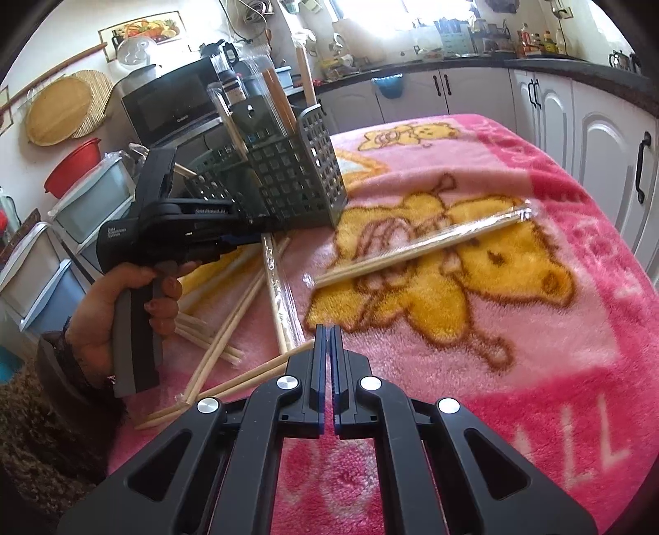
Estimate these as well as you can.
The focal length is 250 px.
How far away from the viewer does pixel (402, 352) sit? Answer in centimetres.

13.8cm

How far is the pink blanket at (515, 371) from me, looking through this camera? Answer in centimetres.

10.0cm

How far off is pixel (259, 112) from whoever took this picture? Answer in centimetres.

25.5cm

